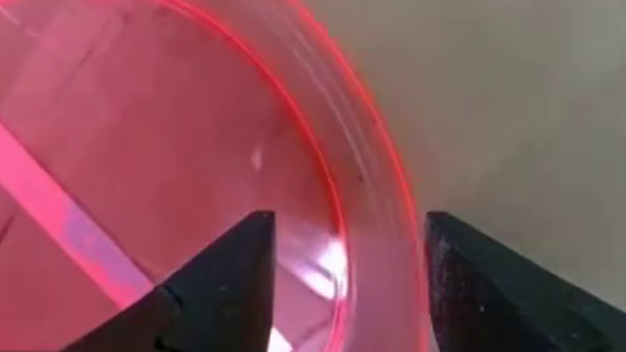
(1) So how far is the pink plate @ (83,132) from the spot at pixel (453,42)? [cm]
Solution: 8 centimetres.
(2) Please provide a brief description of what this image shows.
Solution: A translucent pink, round, plate-like object with a curved rim is partly in view on a plain greyish-beige surface, with two dark gripper fingers at the bottom of the image.
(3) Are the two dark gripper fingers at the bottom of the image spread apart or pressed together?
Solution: Spread apart
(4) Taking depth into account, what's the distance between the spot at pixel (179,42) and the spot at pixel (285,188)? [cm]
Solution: 4 centimetres.
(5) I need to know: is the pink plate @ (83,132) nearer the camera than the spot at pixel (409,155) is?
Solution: No.
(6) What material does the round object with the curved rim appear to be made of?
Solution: It appears to be made of see-through plastic.
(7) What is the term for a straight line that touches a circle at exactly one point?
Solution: A tangent
